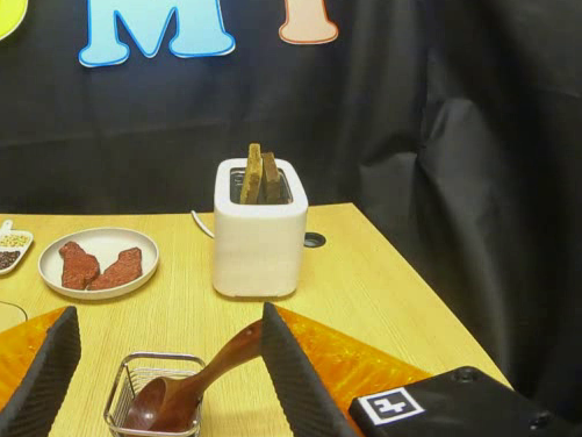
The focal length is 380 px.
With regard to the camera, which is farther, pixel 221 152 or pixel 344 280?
pixel 221 152

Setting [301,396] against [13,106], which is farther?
[13,106]

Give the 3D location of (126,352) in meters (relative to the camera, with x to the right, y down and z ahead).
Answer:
(-0.184, 0.196, 0.403)

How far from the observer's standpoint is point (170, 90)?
771 mm

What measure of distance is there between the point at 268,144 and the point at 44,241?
56.6cm

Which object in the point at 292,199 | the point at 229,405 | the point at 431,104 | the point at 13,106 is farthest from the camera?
the point at 431,104

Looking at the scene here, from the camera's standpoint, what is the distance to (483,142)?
764 millimetres

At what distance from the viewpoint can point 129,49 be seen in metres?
0.70

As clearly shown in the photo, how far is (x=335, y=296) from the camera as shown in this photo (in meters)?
0.53

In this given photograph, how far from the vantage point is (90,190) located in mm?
814

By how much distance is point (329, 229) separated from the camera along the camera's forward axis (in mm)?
714

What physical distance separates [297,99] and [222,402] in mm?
747

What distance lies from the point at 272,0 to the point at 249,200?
609 mm

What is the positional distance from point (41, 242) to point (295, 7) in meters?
0.82

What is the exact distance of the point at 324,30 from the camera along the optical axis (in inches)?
31.69

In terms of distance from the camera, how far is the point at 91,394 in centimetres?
32.7

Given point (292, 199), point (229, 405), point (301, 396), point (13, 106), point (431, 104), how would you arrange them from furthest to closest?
point (431, 104) > point (13, 106) > point (292, 199) > point (229, 405) > point (301, 396)

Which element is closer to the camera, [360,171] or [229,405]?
[229,405]

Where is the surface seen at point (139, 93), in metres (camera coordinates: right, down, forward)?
(-0.335, -0.320, 0.753)

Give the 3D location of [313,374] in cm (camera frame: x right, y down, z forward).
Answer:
(1.0, 5.2, 10.2)

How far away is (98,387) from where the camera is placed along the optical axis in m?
0.34

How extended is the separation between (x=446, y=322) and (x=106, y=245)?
22.61 inches

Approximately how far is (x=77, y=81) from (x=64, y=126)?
0.411 feet
